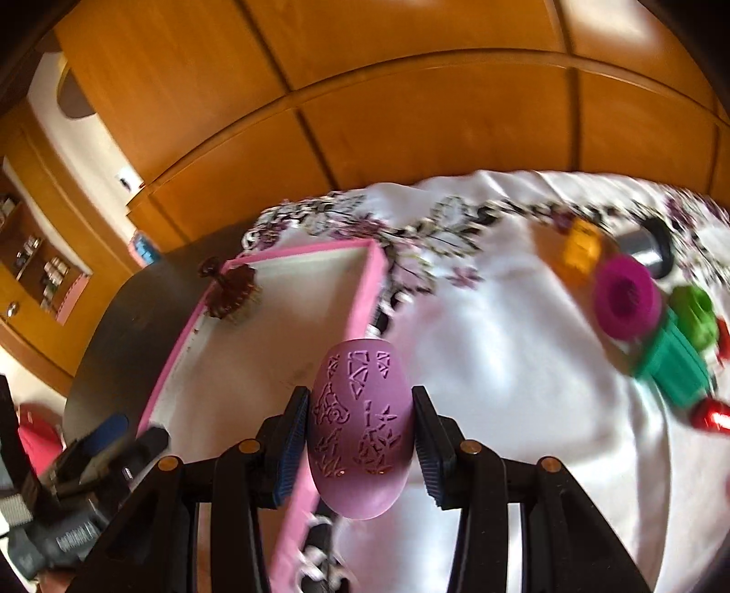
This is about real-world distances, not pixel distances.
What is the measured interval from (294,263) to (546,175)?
1.033 ft

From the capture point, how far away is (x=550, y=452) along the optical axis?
11.4cm

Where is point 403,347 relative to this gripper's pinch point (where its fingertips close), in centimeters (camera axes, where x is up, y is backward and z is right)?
(1.6, -6.0, 2.9)

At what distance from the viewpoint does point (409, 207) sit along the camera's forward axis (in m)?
0.284

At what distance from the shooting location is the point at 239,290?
0.792ft

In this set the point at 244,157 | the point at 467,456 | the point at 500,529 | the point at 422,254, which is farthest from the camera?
the point at 244,157

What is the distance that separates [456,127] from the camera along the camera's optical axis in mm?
291

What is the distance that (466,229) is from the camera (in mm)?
234

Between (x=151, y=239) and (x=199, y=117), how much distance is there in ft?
1.362

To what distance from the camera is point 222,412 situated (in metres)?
0.204

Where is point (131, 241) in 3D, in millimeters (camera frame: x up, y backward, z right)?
(243, -647, -721)

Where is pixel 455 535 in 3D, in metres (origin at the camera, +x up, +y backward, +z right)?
(-0.112, -0.107, 0.050)

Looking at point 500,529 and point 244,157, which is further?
point 244,157

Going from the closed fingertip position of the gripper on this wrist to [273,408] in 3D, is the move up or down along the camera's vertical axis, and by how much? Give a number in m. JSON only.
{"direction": "down", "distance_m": 0.029}

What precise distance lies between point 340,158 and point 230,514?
41.9 cm

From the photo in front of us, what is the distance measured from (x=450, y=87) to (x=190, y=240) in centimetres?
58.4

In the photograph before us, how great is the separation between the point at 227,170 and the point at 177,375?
34.8 cm

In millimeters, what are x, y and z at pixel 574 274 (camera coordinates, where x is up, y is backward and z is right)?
(32, -160, 158)

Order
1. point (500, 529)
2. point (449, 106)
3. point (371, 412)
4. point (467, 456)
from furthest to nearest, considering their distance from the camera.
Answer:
point (449, 106)
point (371, 412)
point (467, 456)
point (500, 529)

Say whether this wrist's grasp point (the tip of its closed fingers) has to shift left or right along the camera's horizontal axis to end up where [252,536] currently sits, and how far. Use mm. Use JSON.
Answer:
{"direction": "left", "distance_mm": 24}

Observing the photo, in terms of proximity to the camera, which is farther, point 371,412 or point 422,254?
point 422,254

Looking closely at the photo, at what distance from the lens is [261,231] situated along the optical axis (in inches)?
14.47

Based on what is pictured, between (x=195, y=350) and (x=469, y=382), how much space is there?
0.844ft

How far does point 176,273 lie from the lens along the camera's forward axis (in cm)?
44.9

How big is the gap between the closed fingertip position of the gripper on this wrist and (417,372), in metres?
0.056

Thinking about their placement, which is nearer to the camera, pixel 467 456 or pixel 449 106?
pixel 467 456

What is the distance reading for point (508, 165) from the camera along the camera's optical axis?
31.6cm
